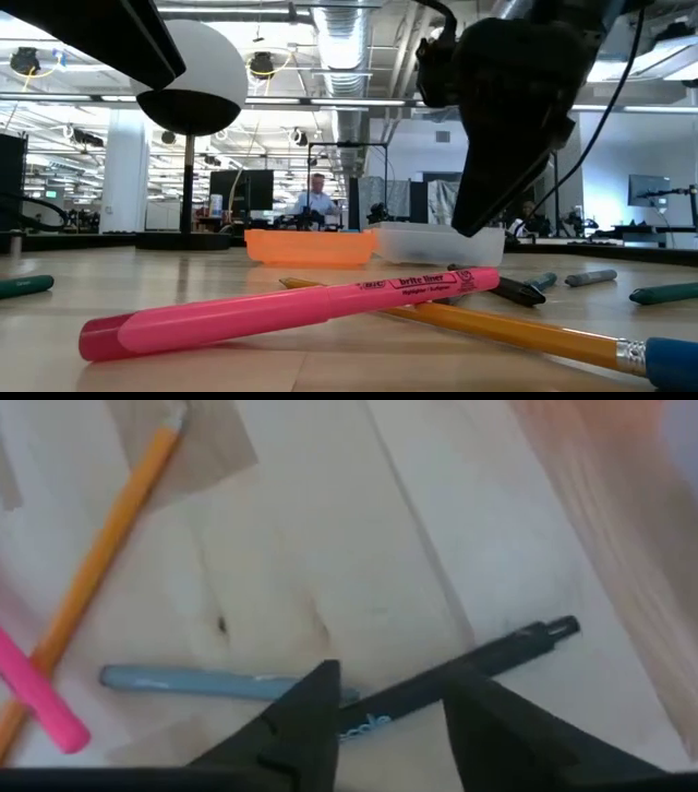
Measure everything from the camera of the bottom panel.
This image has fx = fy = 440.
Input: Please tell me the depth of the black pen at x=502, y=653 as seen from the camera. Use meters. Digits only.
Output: 0.135
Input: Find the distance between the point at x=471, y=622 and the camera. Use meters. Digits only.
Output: 0.143
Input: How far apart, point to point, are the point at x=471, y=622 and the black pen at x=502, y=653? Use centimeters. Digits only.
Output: 1.4
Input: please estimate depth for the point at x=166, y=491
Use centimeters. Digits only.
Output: 16.2
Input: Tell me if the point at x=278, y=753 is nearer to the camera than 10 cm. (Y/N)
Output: Y
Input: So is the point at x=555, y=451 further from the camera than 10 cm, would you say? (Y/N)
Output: Y
